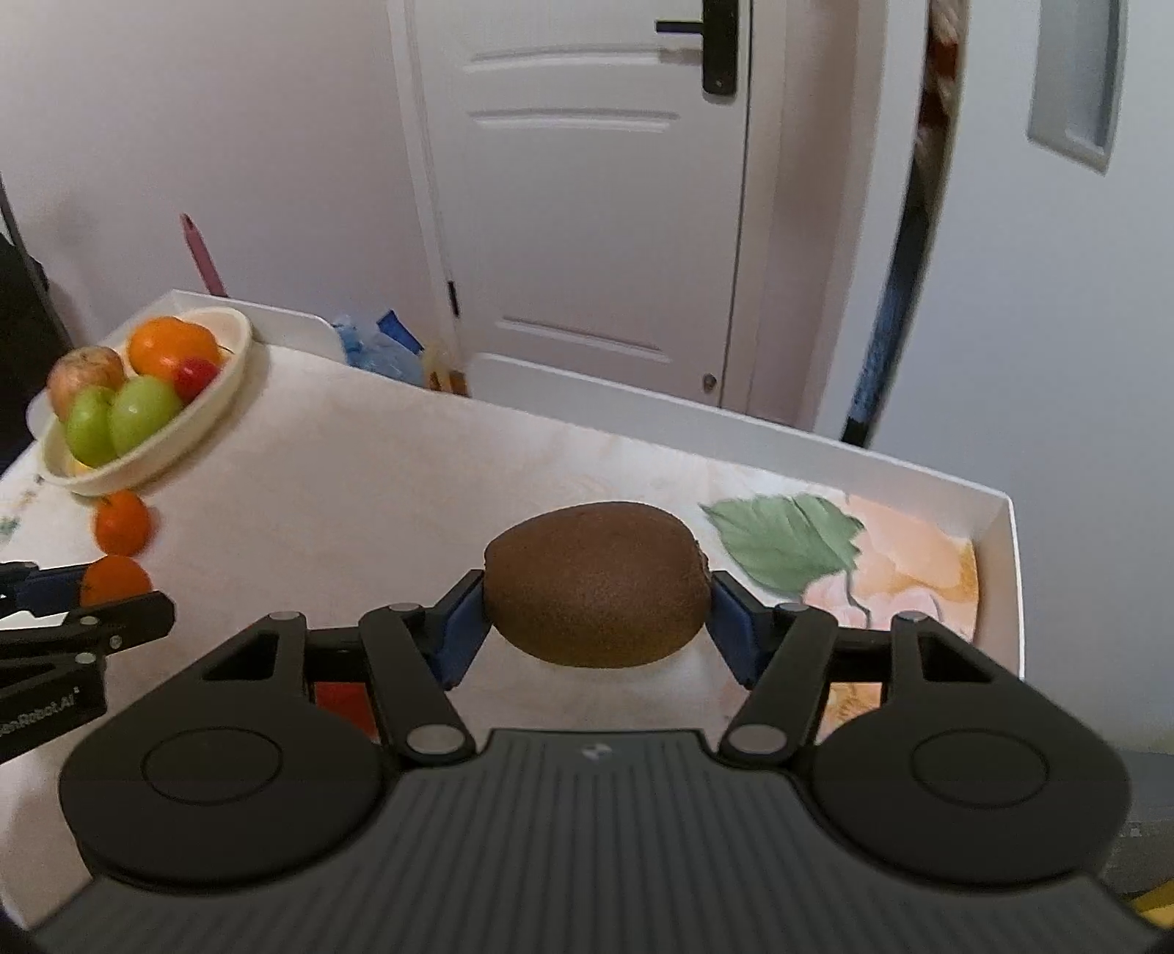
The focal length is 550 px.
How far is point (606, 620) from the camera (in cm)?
11.5
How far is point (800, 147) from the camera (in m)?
0.83
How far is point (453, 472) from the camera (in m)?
0.26
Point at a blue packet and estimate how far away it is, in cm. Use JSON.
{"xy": [382, 346], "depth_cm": 100.6}
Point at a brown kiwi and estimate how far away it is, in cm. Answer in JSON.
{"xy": [596, 584], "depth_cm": 11.6}
